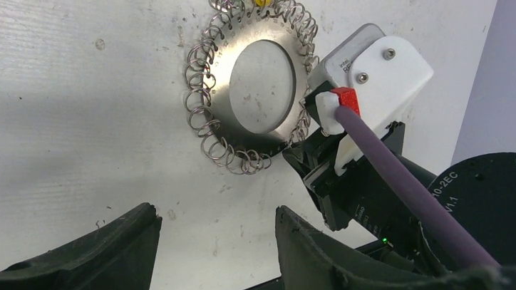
How much lateral travel brings the tool tip in line with the black round motor cap @ [480, 189]? Measure in centimetres. Roughly is fine. Answer: 11 right
